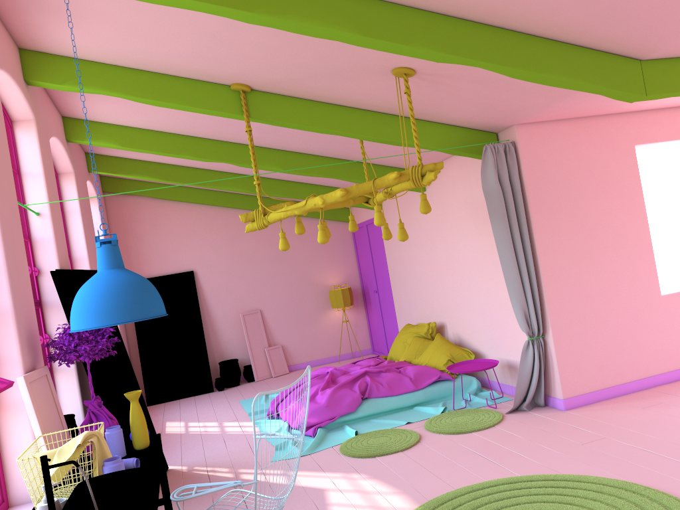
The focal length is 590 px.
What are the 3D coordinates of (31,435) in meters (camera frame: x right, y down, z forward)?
(-1.88, 1.06, 3.59)

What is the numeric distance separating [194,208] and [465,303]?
18.6ft

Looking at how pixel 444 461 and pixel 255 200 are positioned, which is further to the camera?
pixel 255 200

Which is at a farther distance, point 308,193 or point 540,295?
point 308,193

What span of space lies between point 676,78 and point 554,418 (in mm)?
3214

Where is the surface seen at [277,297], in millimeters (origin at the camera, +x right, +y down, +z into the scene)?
(-1190, 690, 11283)

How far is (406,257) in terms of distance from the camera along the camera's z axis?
926cm

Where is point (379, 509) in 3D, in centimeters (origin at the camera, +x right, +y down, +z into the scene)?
(29, 182, 432)

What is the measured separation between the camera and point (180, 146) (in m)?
7.35

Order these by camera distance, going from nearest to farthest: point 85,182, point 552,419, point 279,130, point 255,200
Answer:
point 552,419 < point 279,130 < point 85,182 < point 255,200

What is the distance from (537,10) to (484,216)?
3267mm

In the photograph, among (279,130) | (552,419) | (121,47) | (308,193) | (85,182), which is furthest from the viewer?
(308,193)

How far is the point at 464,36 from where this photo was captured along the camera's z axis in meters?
3.95

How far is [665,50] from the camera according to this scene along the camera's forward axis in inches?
165

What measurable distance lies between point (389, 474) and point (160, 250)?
23.4 feet

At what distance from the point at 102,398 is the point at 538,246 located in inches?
172

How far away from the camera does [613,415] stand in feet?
18.2

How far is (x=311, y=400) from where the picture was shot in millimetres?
7014

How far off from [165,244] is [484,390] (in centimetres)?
640

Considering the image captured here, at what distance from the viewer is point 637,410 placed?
5564mm

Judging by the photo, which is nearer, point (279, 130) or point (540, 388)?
point (540, 388)

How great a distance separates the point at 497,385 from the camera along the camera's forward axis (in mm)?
7133

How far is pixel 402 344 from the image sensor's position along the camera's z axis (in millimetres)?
8494
